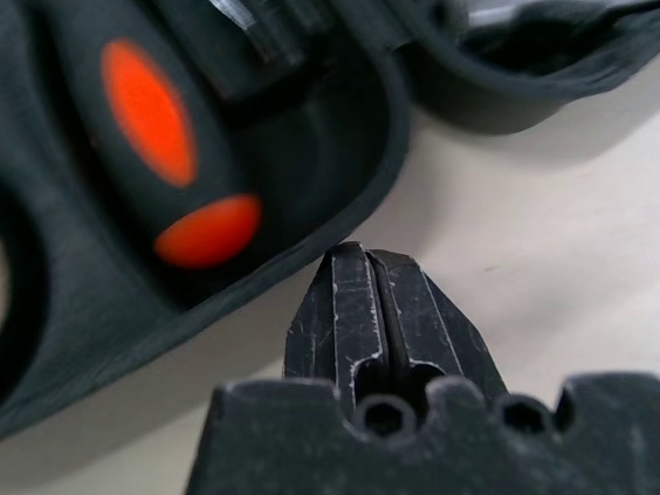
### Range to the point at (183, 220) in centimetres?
9.7

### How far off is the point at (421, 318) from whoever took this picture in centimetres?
7.5

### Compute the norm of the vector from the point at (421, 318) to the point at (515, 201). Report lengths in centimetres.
6.6

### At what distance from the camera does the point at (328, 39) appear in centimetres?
11.0

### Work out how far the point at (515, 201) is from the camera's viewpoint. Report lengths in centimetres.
12.5

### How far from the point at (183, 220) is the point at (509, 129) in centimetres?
8.7

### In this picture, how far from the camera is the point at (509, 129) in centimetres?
12.4

